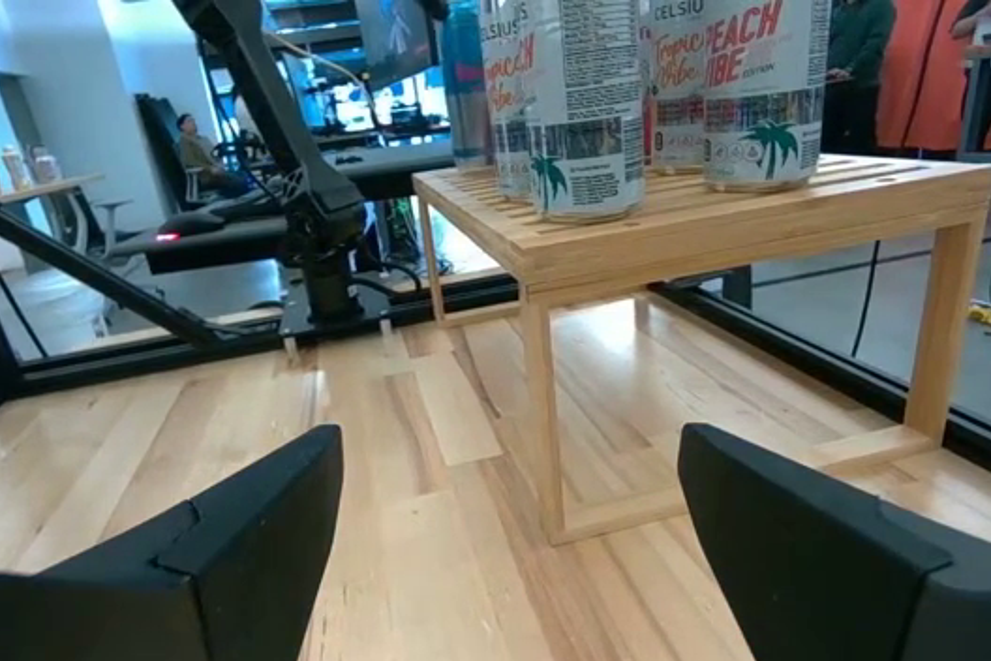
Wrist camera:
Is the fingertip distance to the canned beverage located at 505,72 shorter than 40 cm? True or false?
true
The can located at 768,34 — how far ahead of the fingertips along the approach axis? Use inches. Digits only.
8.7
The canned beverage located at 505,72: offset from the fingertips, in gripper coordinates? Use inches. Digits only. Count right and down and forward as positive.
(0.6, -3.1, 11.2)
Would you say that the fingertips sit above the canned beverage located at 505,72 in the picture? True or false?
false
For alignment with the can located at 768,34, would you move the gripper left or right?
right
